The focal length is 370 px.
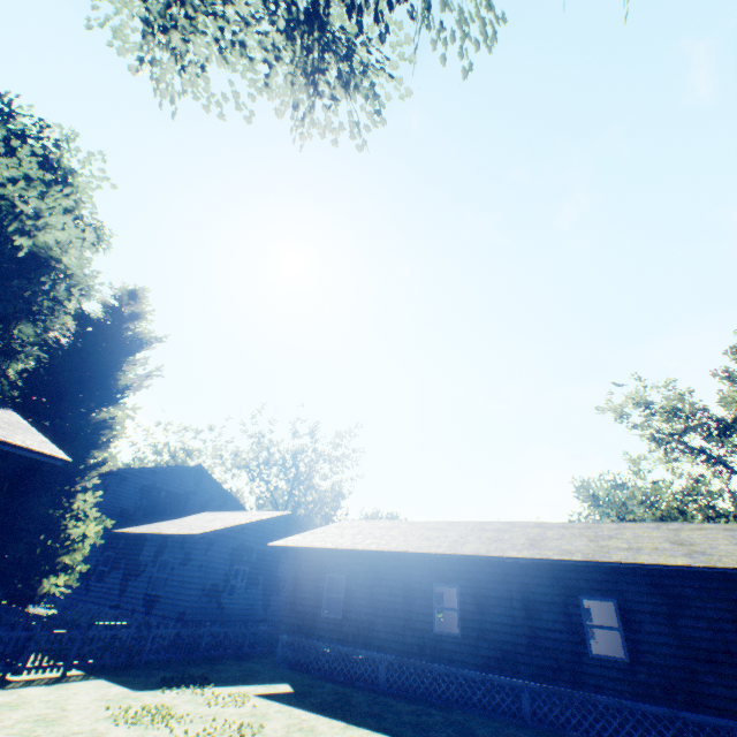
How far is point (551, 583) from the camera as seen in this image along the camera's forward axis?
12.6m

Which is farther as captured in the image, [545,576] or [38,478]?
[38,478]

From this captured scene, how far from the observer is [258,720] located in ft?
30.3

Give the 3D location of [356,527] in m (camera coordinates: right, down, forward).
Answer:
(-0.65, 8.62, 19.92)

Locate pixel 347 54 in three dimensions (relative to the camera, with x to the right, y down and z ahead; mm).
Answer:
(-833, -12274, 14414)

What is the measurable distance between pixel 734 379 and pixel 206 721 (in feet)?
113

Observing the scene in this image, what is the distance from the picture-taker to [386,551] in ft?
47.7

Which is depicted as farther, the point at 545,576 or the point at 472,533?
the point at 472,533

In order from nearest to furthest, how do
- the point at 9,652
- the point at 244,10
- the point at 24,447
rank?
1. the point at 24,447
2. the point at 9,652
3. the point at 244,10

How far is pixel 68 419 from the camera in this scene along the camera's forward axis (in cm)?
1517

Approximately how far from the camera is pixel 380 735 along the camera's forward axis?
915 centimetres

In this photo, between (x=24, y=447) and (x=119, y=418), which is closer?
(x=24, y=447)

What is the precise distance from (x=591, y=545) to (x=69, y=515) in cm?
1928

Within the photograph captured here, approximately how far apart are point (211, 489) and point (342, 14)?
1201 inches

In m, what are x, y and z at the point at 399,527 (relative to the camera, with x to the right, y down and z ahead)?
(1.58, 8.24, 19.03)

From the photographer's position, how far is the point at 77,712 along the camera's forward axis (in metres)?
8.48

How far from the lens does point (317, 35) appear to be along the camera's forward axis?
15484mm

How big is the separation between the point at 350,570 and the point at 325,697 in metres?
4.66

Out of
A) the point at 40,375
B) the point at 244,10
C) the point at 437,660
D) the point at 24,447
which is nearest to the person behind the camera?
the point at 24,447

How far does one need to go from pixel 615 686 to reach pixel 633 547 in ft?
13.2

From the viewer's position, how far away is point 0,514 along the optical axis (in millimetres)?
12594

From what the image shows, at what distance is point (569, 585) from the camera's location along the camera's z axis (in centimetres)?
1231

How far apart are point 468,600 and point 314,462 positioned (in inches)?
1427
